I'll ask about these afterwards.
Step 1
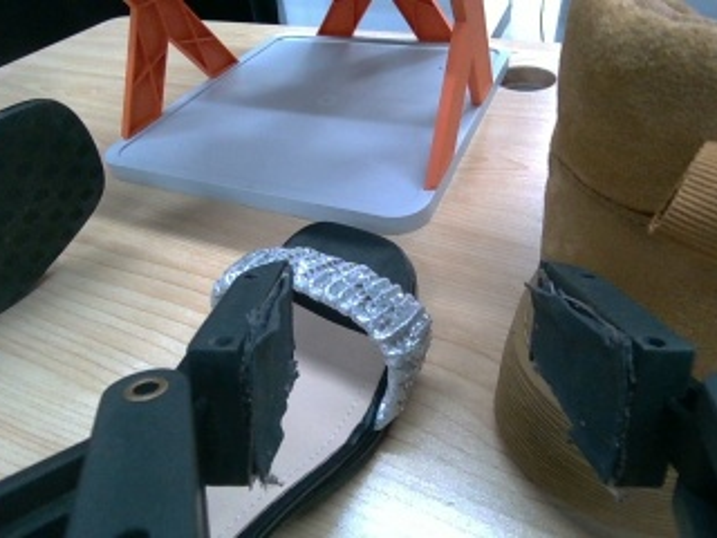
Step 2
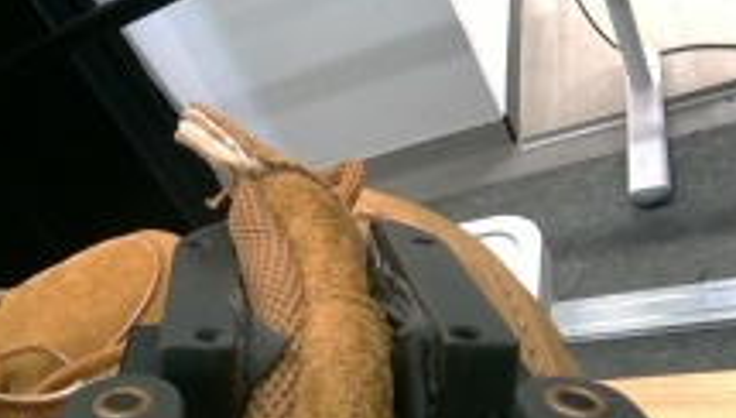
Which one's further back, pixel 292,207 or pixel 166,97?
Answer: It's pixel 166,97.
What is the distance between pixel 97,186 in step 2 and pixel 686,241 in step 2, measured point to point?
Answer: About 41.9 inches apart.
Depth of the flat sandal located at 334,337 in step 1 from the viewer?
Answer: Approximately 8.0 inches.
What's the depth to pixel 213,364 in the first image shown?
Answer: About 2.8 inches from the camera.
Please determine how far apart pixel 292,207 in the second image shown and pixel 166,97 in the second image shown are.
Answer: Approximately 68.2 inches.
